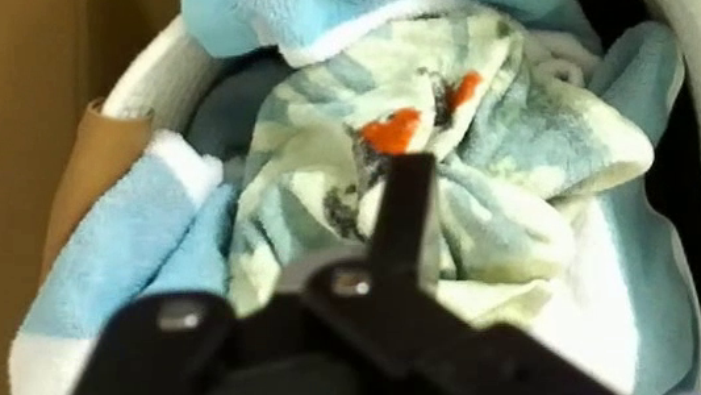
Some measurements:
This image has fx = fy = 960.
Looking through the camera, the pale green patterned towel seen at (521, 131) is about 48.7 centimeters away.
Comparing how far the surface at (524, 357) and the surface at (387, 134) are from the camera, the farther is the surface at (387, 134).
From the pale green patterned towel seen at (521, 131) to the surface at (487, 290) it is 8.5 centimeters.
